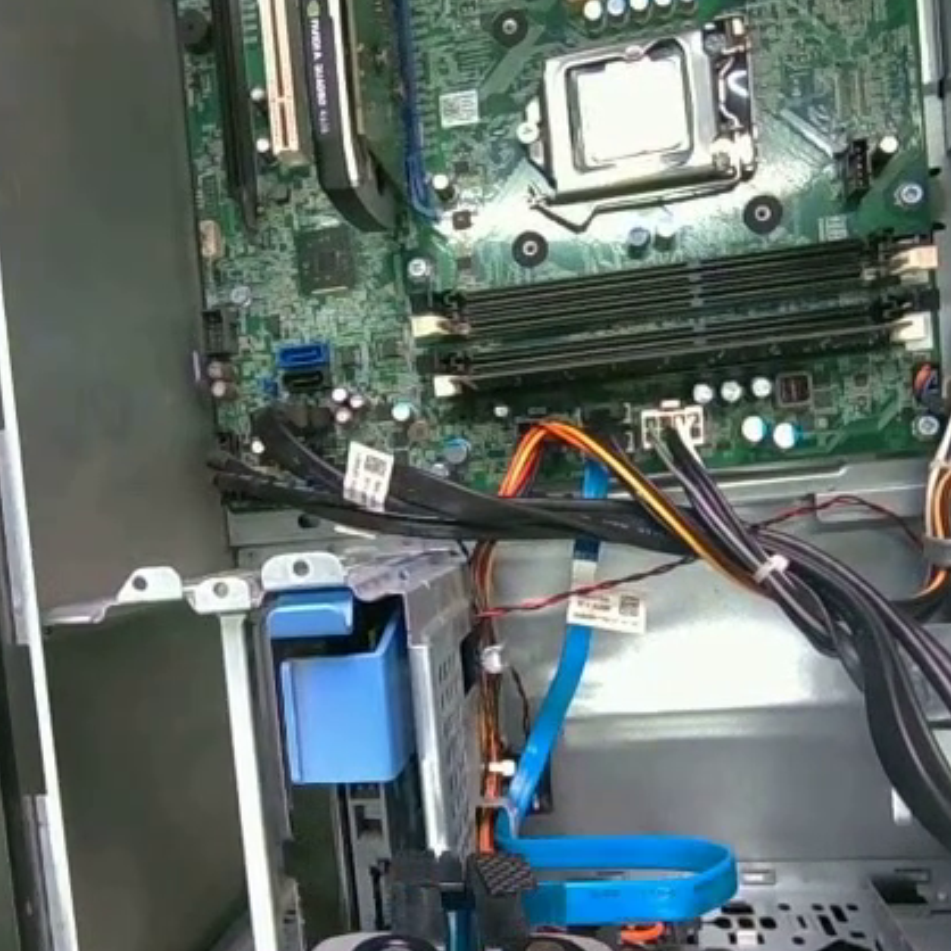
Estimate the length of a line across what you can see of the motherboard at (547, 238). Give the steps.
Actual span ≈ 24.3 cm
Opposite edges: (199, 238), (931, 238)
Span in pixels = 931 - 199 = 732 px
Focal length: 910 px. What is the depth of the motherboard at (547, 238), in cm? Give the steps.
Distance = focal length · actual span / span in pixels = 910 · 24.3 / 732 = 30.2 cm
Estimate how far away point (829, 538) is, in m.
0.303
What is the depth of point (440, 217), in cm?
31.3
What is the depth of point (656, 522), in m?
0.260
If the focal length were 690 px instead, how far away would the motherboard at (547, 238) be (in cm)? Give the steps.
Distance = focal length · actual span / span in pixels = 690 · 24.3 / 732 = 22.9 cm
